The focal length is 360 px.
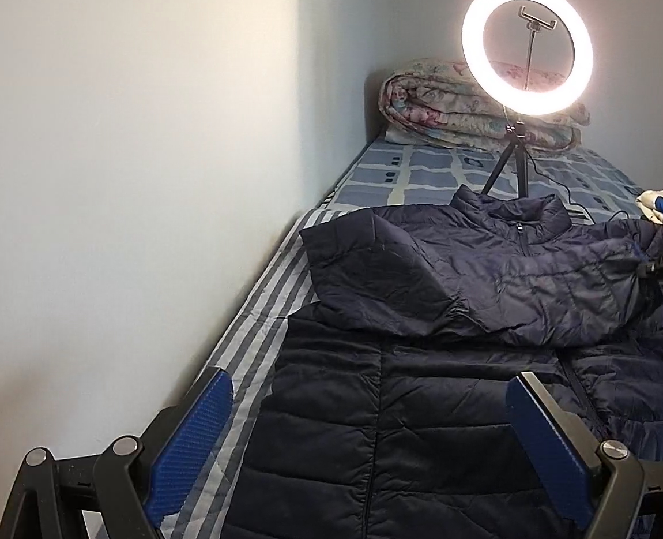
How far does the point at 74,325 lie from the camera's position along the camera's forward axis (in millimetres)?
218

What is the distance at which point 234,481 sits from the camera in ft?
0.81

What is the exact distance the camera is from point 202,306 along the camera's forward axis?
397mm

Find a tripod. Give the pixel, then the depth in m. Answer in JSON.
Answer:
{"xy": [519, 138], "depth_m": 0.582}

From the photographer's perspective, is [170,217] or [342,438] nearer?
[342,438]

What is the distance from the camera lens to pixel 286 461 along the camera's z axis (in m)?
0.25

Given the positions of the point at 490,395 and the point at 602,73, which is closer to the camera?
the point at 490,395

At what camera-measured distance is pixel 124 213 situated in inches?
10.43

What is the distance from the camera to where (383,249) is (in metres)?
0.49

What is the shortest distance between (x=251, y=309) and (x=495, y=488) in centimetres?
33.1

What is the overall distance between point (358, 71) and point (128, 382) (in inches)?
40.57

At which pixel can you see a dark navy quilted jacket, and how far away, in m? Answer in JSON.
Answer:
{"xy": [421, 465], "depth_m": 0.240}

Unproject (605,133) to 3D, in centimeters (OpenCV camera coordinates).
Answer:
(124.7, -64.7, 119.6)

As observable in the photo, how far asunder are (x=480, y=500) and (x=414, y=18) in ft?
5.06

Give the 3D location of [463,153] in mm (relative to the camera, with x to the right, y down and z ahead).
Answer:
(438, -393, 1094)

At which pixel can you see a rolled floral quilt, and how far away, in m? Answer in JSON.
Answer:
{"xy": [455, 102], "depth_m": 1.072}

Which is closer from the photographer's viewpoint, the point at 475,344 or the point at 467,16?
the point at 475,344

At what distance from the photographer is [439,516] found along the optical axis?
20.4cm

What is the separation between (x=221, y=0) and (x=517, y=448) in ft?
1.76

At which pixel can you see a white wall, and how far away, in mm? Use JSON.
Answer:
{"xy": [104, 171], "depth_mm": 234}

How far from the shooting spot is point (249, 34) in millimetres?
392
